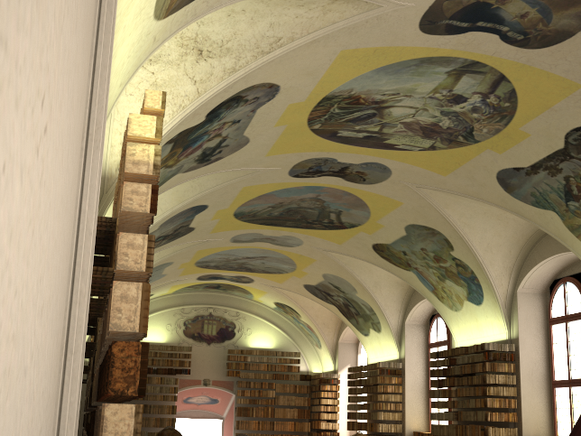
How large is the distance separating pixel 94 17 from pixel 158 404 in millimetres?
33516

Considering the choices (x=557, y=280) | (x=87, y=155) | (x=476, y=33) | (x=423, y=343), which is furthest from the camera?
(x=423, y=343)

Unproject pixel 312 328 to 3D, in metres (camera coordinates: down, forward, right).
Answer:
(5.04, 36.58, 1.01)

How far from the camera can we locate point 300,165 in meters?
18.6

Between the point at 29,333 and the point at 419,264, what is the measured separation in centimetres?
2276

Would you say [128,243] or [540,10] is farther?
[540,10]

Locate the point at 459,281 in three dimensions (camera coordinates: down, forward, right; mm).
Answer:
(1801, 22785, 4823)

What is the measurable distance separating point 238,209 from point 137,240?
1459 centimetres

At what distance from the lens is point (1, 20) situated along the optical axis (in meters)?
0.74

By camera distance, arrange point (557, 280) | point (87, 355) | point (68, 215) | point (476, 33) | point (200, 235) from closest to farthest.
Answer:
point (68, 215), point (476, 33), point (87, 355), point (557, 280), point (200, 235)

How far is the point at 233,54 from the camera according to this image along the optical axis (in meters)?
11.3

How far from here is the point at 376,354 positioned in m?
31.1

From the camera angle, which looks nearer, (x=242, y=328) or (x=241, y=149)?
(x=241, y=149)

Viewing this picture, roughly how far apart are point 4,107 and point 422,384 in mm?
28819

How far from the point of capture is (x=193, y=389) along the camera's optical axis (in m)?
36.5

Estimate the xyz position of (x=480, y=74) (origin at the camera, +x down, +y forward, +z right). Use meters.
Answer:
(-2.44, 13.61, 3.23)

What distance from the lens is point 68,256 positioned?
336 centimetres

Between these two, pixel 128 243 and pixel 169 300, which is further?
pixel 169 300

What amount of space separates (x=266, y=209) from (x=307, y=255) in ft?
18.3

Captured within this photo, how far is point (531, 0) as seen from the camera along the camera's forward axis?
1125cm

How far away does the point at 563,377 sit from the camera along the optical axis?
20.6 m

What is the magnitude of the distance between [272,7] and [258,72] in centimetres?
145

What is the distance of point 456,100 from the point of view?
14.7 meters
